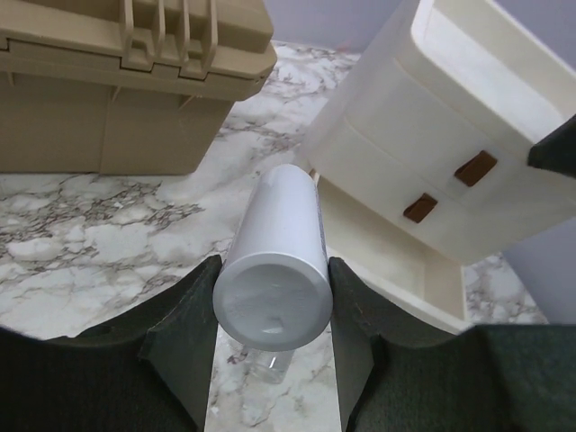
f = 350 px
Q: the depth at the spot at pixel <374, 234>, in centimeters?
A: About 52.2 cm from the camera.
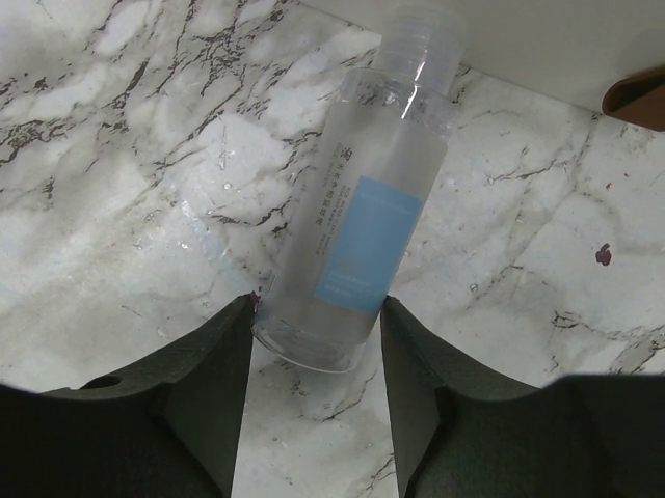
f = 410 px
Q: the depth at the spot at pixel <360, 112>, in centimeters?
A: About 12.5 cm from the camera.
